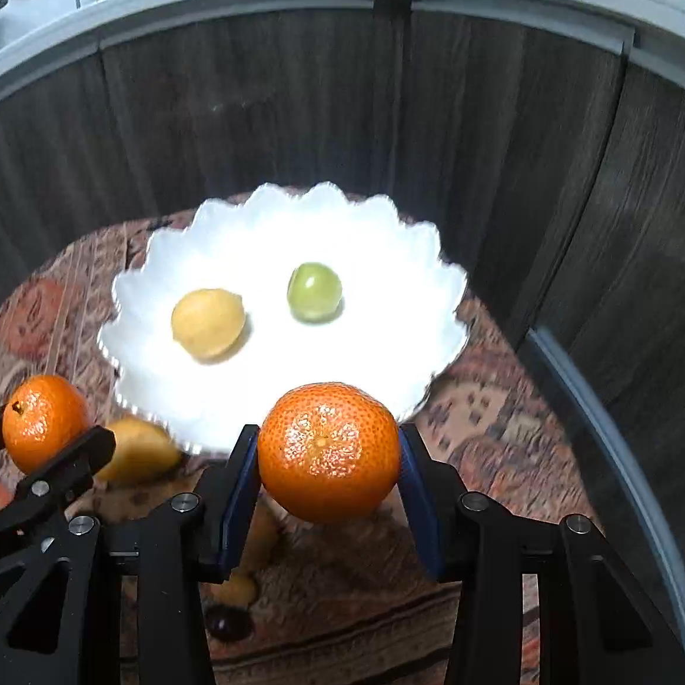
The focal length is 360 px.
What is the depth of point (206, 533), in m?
0.07
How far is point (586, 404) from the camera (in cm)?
32.2
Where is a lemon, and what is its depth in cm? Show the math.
Position in the image: (206, 318)
Edge pixels: (208, 289), (208, 359)
Size in the image = 359 − 289 = 70 px
Physical size ≈ 5.5 cm
Distance = focal length × physical size ÷ size in the image = 360 × 5.5 ÷ 70 = 28.3 cm
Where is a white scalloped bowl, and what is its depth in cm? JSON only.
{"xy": [396, 334], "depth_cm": 29.1}
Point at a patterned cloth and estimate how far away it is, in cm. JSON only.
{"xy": [370, 629], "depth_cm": 16.6}
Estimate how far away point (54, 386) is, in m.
0.12
